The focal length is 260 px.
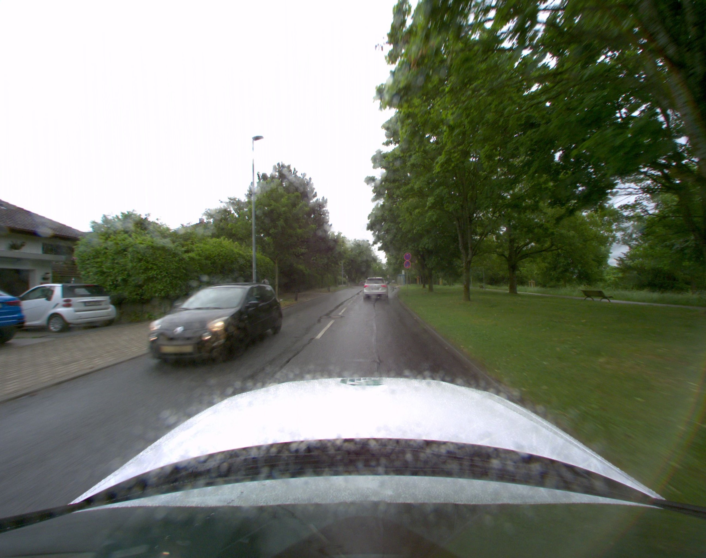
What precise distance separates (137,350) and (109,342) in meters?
1.49

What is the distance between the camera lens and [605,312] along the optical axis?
8408 millimetres

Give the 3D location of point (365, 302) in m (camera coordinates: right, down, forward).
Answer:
(0.53, 1.69, 17.98)

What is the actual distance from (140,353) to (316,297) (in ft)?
53.3

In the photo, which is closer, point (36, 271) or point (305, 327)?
point (305, 327)

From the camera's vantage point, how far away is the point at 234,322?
5725 millimetres

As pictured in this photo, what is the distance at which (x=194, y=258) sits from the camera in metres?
11.8

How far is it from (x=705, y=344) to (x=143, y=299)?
15519 mm

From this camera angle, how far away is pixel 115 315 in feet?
31.6

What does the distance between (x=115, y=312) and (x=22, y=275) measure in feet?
14.4

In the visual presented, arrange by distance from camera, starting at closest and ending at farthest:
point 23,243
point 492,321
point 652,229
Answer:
1. point 492,321
2. point 652,229
3. point 23,243

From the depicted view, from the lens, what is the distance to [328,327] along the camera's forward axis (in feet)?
27.1

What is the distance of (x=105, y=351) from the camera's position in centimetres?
559

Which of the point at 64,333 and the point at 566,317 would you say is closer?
the point at 566,317

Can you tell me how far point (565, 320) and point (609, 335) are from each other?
77.7 inches

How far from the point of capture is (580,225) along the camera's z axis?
18.4 m

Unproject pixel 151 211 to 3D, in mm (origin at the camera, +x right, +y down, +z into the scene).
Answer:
(-9221, -2883, 11786)

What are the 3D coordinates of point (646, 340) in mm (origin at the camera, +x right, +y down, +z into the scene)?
(4917, 1062, 4496)

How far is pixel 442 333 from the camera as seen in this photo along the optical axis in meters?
6.63

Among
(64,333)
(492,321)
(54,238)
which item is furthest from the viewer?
(54,238)

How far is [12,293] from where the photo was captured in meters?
6.37

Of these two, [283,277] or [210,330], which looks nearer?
[210,330]

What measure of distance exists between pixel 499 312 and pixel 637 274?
31223mm
